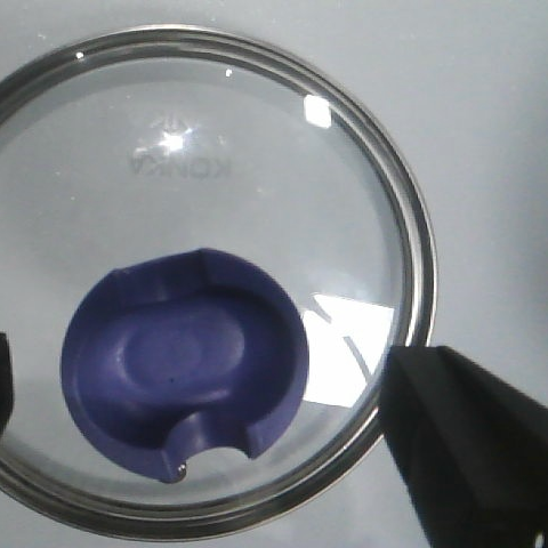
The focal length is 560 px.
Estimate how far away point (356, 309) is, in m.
0.199
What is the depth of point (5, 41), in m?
0.174
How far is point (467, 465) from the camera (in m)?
0.076
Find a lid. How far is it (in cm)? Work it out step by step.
Pixel: (138, 145)
Endpoints: (32, 63), (309, 497)
Size in pixels = √((309 - 32)² + (497 - 63)²) = 515 px
Physical size ≈ 17.6 cm
Depth = focal length × physical size / size in pixels = 560 × 17.6 / 515 = 19.1 cm
